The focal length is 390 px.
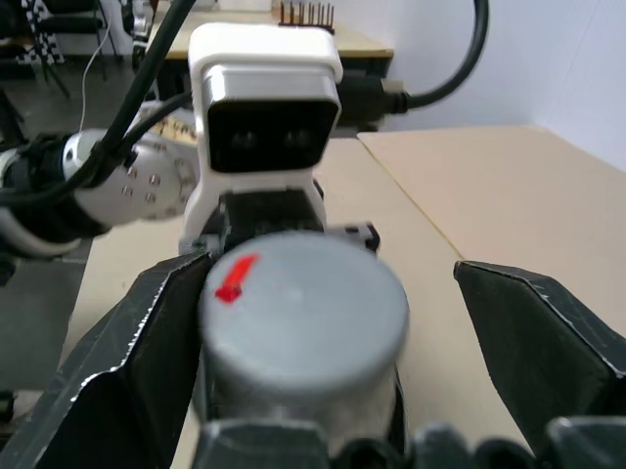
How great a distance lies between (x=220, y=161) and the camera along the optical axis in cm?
13.2

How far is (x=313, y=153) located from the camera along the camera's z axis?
13.9 cm

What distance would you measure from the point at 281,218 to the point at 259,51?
2.21 inches

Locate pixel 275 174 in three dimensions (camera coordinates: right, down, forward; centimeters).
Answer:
(-1.2, -2.2, 14.6)

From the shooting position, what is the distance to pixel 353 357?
0.07 meters

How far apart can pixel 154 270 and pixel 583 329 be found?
0.251 feet

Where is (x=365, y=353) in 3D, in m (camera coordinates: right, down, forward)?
(0.011, 0.023, 0.074)

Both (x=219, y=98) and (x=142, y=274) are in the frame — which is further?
(x=219, y=98)

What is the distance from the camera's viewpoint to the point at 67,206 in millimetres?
219

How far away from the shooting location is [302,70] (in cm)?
11.5

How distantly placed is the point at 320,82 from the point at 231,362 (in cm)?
8.3

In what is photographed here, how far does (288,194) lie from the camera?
15.2 centimetres

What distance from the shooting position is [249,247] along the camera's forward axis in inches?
3.90

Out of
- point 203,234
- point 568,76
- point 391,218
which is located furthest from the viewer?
point 568,76

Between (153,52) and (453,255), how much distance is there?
0.37 meters

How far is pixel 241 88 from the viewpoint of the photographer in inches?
4.26

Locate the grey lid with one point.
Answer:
(303, 303)

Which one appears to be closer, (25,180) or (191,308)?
(191,308)
